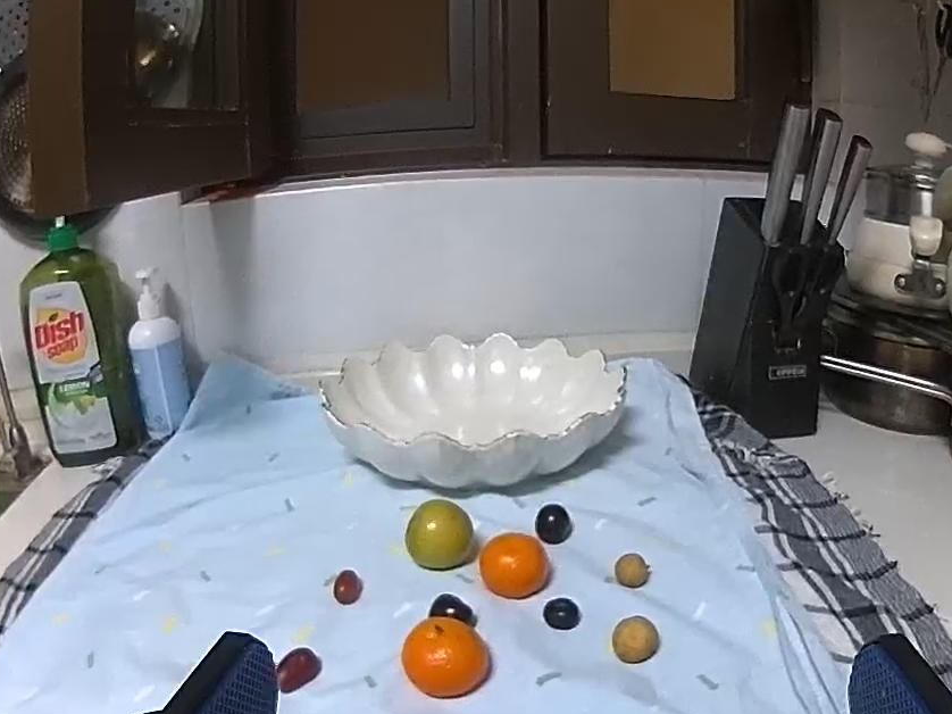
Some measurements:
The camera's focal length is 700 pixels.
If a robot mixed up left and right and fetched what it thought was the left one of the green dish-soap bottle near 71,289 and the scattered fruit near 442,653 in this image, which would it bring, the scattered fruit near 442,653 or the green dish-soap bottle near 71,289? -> The scattered fruit.
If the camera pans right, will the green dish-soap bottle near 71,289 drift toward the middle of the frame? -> No.
